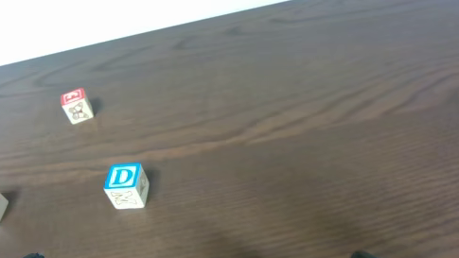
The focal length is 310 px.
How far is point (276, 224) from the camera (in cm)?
25.0
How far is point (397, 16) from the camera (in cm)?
44.7
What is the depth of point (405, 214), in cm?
23.6
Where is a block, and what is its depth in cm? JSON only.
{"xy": [127, 183], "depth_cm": 26.9}
